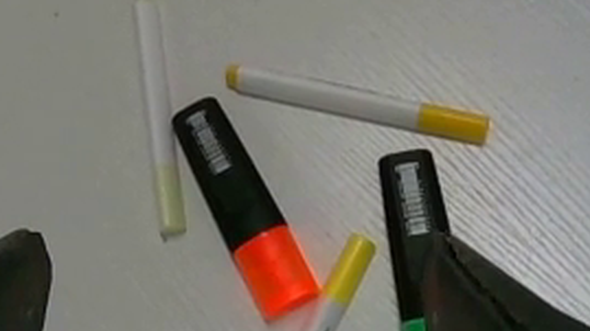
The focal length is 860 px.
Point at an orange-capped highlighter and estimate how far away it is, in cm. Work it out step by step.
Location: (277, 275)
Edge pixels: (189, 106), (294, 308)
Apparent span = √((294 − 189)² + (308 − 106)²) = 228 px
Physical span ≈ 10.6 cm
Depth = focal length × physical span ÷ apparent span = 860 × 10.6 ÷ 228 = 40.0 cm
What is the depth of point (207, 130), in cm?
39.3
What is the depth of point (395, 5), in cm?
40.9
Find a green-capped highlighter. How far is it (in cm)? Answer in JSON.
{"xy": [413, 204], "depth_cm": 36.5}
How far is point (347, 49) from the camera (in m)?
0.41
